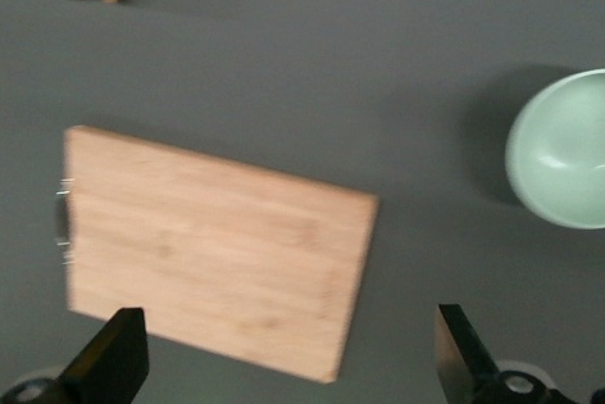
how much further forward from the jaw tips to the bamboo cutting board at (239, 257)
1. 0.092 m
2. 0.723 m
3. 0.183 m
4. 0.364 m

4

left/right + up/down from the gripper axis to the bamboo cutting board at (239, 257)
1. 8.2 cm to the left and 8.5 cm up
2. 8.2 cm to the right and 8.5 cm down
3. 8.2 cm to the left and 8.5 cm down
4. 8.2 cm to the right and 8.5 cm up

3

